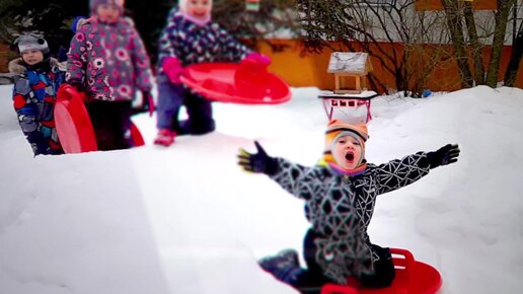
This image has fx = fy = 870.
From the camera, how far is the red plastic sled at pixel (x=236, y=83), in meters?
3.593m

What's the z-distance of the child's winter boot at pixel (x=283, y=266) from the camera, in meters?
3.823m

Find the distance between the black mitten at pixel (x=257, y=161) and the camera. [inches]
143.8in

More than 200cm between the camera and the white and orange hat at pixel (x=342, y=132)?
yep

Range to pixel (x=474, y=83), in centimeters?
410.7cm

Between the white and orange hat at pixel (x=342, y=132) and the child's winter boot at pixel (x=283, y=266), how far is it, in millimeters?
642mm

